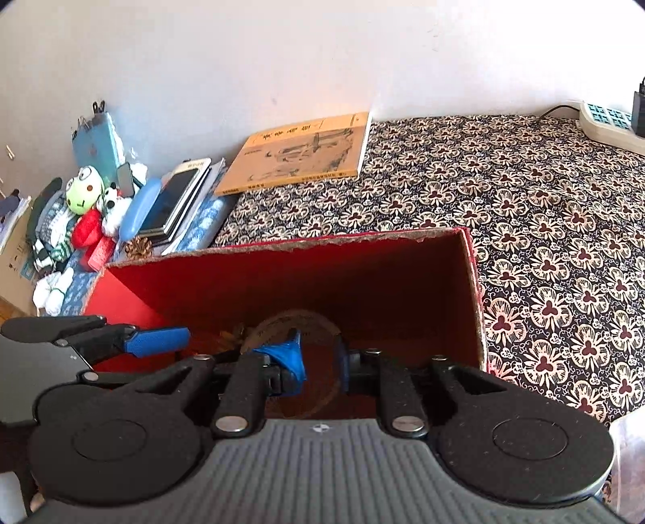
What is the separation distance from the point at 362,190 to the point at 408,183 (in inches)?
2.36

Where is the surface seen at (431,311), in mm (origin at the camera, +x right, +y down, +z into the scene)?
(72, 31, 186)

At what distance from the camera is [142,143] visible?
24.74 inches

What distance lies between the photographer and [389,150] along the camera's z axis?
41.5cm

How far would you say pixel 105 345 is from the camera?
0.142 meters

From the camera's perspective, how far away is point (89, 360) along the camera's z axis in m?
0.127

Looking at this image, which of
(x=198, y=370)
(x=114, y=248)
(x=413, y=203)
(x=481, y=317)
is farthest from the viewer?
(x=114, y=248)

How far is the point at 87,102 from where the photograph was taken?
534 mm

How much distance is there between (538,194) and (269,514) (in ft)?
1.208

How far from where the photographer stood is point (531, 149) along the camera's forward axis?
0.326 metres

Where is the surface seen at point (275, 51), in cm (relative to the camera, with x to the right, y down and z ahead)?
(-8.0, -36.6, 42.0)

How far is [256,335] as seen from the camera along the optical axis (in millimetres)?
214

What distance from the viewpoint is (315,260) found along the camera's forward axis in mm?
169

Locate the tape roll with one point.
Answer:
(298, 323)

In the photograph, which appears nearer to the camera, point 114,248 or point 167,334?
point 167,334

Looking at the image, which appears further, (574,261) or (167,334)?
(574,261)

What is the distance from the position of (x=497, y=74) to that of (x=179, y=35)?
1.888 ft
